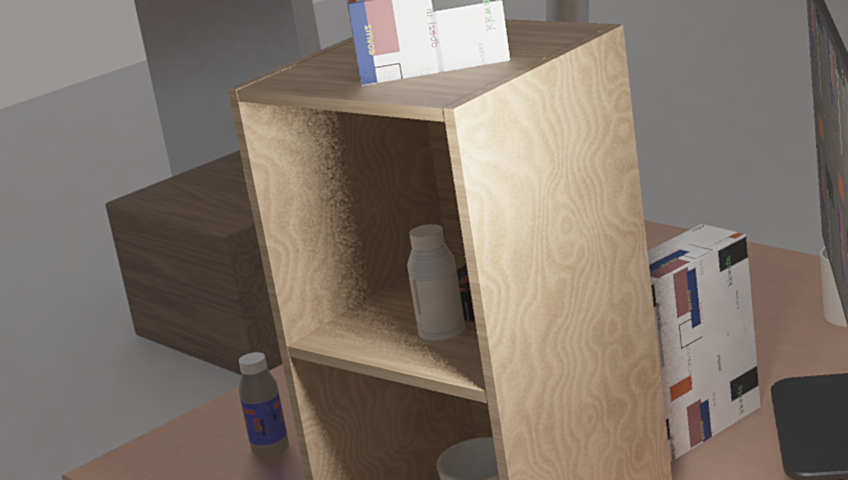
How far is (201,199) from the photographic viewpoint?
3797mm

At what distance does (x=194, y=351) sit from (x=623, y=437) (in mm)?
2421

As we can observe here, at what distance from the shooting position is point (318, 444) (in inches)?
61.20

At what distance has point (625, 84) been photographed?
1.44m

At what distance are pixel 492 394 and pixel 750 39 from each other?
4.57 m

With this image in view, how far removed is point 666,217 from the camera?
166.26 inches

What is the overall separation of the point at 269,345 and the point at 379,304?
212.7 centimetres

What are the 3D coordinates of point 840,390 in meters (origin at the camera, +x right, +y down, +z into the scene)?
(0.462, 0.167, 1.788)

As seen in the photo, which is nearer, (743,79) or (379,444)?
(379,444)

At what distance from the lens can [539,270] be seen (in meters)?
1.37

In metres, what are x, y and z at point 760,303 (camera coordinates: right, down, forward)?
(0.429, 0.081, 2.055)

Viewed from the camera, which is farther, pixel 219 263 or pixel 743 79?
pixel 743 79

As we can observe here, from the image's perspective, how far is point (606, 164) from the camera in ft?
4.70

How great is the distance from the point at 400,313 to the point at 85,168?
160.52 inches

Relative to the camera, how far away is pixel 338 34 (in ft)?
22.04

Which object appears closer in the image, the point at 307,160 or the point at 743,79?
the point at 307,160

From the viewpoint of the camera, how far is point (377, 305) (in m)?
1.56
